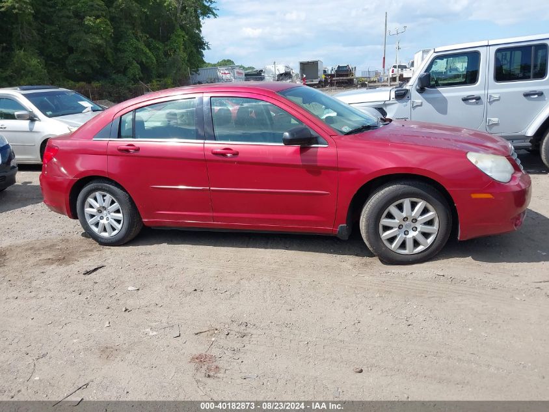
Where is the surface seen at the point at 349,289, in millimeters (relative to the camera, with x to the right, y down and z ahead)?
(628, 696, 4179)

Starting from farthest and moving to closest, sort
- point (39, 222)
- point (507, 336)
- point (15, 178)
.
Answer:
point (15, 178)
point (39, 222)
point (507, 336)

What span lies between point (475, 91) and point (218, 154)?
4993 millimetres

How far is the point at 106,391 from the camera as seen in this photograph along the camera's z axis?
308 cm

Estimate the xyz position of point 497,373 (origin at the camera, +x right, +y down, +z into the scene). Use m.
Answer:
(1.33, 1.00, 2.99)

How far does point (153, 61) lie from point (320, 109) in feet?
134

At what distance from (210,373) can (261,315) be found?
0.78m

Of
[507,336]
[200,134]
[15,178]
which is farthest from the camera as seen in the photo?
[15,178]

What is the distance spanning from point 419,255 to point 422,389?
1751 mm

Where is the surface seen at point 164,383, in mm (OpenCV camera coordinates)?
(-682, 1105, 3114)

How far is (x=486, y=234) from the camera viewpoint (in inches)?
172

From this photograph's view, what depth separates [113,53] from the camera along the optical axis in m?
38.3

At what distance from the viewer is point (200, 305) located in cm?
408

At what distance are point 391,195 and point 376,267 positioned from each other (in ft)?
2.25

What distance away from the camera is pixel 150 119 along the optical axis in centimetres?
519

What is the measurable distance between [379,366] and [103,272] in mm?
2925

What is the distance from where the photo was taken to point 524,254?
4.62 m

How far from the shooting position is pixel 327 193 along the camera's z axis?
459 centimetres

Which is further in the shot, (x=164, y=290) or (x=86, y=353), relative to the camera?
(x=164, y=290)

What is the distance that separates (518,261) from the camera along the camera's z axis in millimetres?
4467

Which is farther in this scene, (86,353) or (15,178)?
(15,178)

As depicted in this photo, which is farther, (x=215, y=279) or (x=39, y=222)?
(x=39, y=222)

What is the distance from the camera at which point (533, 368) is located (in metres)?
3.01
